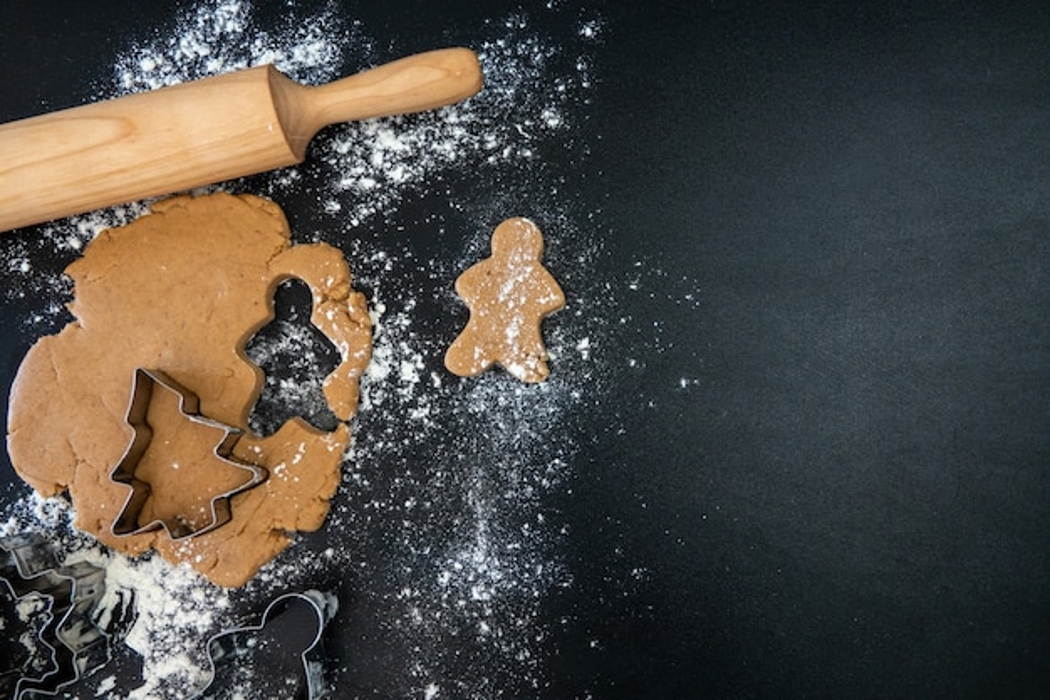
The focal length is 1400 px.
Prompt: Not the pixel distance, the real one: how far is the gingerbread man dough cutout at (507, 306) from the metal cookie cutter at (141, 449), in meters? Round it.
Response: Just about 0.20 m.

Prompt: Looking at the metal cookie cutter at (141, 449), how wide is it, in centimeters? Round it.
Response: That'd be about 8 cm.

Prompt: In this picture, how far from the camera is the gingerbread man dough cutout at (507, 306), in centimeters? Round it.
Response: Close to 71 cm.

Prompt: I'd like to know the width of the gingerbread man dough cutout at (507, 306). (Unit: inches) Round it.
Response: I'd estimate 2 in.

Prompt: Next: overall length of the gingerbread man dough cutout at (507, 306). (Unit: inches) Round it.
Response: My estimate is 3 in.

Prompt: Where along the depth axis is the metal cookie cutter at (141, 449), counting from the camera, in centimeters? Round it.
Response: I'd estimate 72 cm.

